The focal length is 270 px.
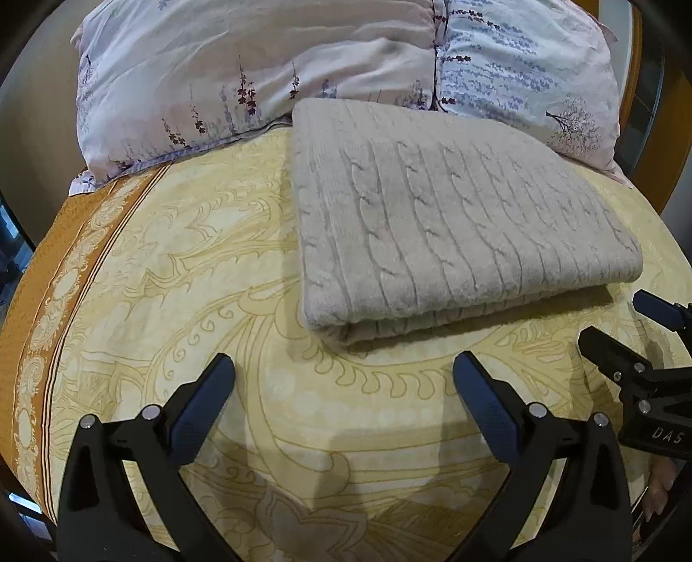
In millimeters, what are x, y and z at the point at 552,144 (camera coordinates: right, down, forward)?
(308, -205, 264)

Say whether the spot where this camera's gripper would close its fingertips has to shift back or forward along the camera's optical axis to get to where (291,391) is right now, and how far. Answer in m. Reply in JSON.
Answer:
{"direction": "back", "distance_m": 0.023}

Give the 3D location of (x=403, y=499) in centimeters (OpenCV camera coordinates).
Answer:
(2.3, 8.6, 7.7)

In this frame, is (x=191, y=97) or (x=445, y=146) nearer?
(x=445, y=146)

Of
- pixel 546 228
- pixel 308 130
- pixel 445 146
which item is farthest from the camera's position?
pixel 308 130

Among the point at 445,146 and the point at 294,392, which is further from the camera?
the point at 445,146

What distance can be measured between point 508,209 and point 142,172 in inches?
16.22

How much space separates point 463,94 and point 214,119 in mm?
300

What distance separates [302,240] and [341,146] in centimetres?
7.4

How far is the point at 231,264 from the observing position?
15.2 centimetres

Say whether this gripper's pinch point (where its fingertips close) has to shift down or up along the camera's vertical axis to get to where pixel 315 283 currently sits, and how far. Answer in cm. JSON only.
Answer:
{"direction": "up", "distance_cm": 3.4}

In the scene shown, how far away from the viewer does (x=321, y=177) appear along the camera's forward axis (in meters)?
0.130

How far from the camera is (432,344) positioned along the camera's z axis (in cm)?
11.9

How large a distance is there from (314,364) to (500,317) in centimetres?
10.0

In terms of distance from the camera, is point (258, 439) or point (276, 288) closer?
point (258, 439)

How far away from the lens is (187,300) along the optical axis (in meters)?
0.137

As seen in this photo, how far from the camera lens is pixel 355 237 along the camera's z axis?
11.1cm

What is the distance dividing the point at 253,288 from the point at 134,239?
0.143 m

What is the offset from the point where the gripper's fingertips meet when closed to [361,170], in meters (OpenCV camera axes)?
(0.009, -0.093, 0.000)

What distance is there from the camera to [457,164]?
0.139 m

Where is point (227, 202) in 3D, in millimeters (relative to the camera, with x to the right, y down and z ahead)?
(-94, -64, 194)

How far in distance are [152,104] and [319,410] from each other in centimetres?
34.2

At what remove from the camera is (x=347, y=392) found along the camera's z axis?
107 millimetres

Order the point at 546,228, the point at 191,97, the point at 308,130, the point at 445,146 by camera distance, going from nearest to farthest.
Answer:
the point at 546,228 → the point at 445,146 → the point at 308,130 → the point at 191,97

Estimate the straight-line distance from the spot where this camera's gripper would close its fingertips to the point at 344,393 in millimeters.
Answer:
27

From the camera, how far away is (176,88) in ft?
0.616

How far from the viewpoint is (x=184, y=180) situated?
229 mm
